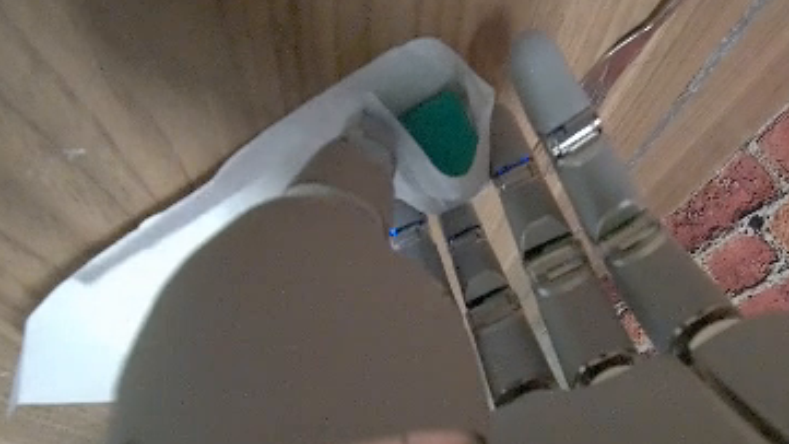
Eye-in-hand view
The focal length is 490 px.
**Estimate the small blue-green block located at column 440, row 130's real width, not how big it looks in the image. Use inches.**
about 0.6 inches

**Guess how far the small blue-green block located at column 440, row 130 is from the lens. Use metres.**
about 0.131 metres

